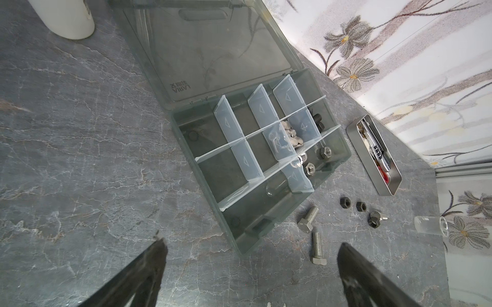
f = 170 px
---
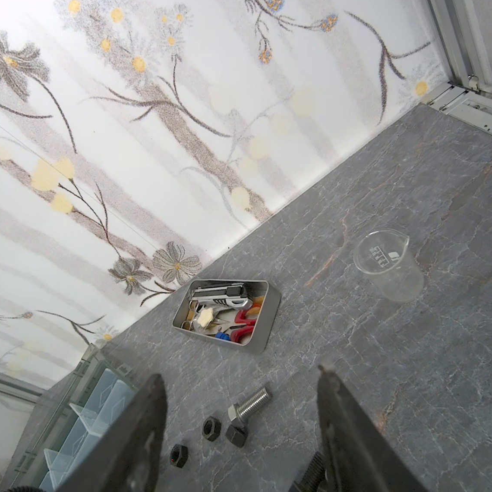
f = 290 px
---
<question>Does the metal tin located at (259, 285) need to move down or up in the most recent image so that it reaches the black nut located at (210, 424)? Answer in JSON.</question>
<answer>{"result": "down"}</answer>
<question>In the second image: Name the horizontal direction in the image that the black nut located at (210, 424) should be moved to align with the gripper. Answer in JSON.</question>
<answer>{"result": "right"}</answer>
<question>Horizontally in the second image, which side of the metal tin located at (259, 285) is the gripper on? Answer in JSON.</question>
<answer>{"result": "left"}</answer>
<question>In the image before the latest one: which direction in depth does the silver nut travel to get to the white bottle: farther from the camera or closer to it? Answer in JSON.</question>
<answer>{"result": "closer"}</answer>
